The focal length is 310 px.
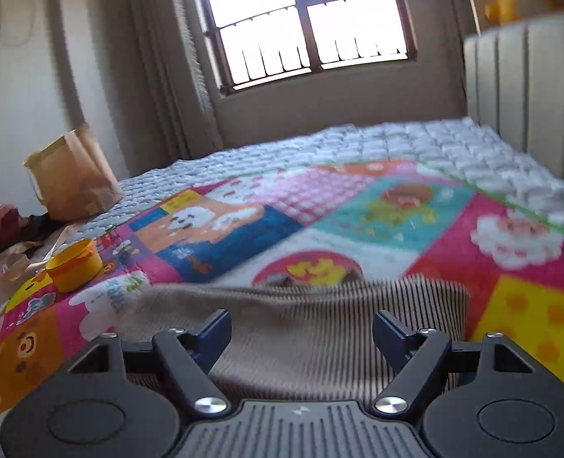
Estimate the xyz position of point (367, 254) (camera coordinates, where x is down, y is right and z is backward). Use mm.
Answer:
(30, 101, -354)

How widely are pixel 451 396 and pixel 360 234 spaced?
35.7 cm

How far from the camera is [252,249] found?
0.428 m

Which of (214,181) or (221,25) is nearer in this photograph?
(214,181)

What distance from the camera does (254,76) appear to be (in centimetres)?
202.5

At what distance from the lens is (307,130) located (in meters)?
1.999

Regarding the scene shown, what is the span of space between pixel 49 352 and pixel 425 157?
0.787 m

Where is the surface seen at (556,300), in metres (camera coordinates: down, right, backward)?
(0.060, 0.241, -0.184)

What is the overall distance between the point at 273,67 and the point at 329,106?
1.663ft

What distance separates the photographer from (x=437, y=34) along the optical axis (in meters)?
1.428

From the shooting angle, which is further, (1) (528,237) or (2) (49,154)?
(2) (49,154)

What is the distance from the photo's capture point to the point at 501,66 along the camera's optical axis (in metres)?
0.578

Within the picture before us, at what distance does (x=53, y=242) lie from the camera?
851 mm

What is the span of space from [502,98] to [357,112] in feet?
4.294

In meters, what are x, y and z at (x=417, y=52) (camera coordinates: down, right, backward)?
(-1.114, 0.822, -1.553)

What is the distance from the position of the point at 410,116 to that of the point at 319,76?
0.644 m

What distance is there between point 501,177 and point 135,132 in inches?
88.59

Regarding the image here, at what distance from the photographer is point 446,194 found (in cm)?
42.7

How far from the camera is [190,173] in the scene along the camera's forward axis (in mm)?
1089

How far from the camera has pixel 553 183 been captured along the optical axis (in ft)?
1.219

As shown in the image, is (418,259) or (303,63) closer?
(418,259)

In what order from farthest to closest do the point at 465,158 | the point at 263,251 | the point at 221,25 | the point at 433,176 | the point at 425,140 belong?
1. the point at 221,25
2. the point at 425,140
3. the point at 465,158
4. the point at 433,176
5. the point at 263,251

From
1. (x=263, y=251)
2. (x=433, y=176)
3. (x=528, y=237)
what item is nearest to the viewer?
(x=528, y=237)
